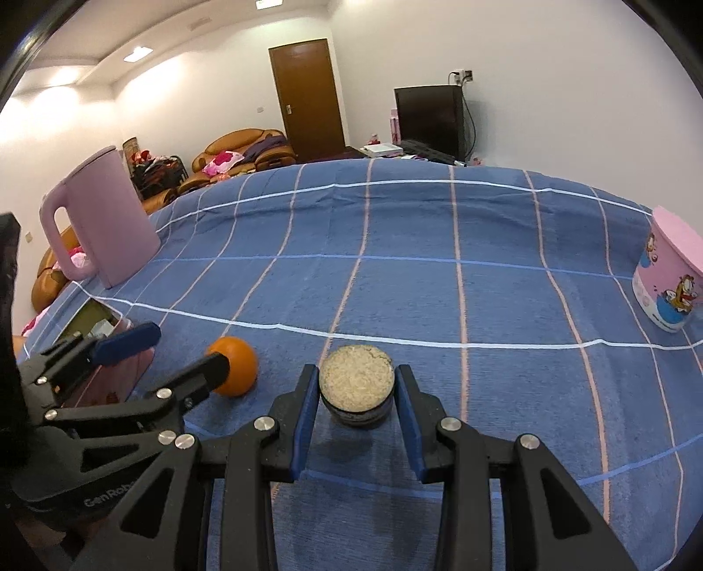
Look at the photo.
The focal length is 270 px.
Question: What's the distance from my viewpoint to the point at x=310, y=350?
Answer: 17.8 cm

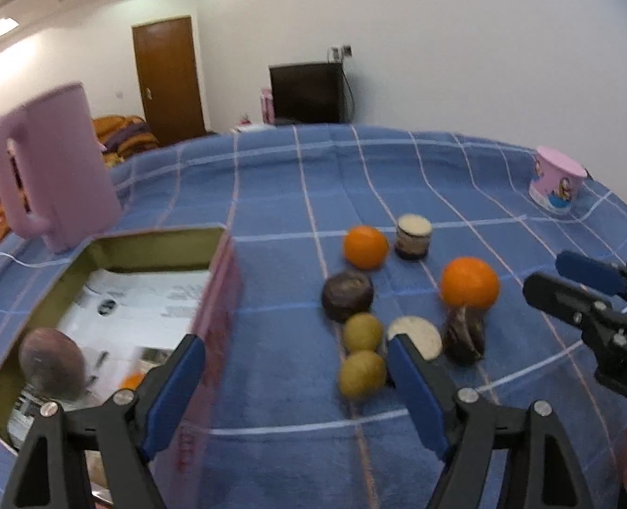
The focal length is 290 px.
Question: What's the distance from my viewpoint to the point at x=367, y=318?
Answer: 16.9 cm

